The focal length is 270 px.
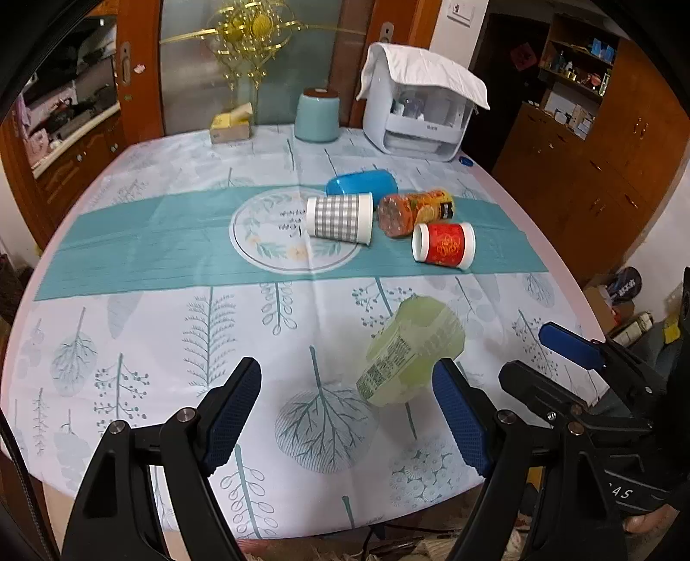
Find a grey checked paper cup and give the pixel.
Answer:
(340,215)

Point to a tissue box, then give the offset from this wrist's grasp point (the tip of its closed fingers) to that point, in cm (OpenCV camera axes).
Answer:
(231,125), offset (-27.4, -44.5, 38.6)

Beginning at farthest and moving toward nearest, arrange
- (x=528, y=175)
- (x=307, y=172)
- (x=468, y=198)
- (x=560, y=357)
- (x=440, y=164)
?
1. (x=528, y=175)
2. (x=440, y=164)
3. (x=468, y=198)
4. (x=307, y=172)
5. (x=560, y=357)

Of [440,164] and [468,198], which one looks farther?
[440,164]

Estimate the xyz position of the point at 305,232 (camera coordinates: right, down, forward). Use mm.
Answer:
(-55, -87, 374)

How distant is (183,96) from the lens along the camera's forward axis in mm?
514

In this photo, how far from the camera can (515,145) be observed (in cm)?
160.2

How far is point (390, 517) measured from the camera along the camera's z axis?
174 millimetres

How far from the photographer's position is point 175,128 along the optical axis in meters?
0.583

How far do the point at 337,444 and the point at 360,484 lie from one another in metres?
0.045

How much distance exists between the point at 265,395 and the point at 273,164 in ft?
1.489

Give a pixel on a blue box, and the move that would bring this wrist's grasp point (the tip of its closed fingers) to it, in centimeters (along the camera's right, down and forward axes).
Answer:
[362,184], offset (3.1, -20.2, 25.5)

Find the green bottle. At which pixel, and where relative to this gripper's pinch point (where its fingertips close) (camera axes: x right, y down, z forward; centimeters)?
(410,352), offset (4.4, 0.4, 3.5)

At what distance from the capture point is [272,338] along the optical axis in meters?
0.269

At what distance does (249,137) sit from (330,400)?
63.5 centimetres

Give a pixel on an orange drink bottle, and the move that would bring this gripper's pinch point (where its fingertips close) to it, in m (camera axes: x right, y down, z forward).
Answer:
(414, 212), offset (0.103, -0.151, 0.232)

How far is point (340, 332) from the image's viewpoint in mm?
287

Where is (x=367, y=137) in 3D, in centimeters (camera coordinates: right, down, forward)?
(7.0, -44.7, 67.2)

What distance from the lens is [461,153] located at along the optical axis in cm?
75.6

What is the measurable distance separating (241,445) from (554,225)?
2.142 metres

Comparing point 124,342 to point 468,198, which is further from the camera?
point 468,198

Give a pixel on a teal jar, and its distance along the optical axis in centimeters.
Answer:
(317, 117), 53.3 centimeters

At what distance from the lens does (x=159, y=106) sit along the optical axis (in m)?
0.495
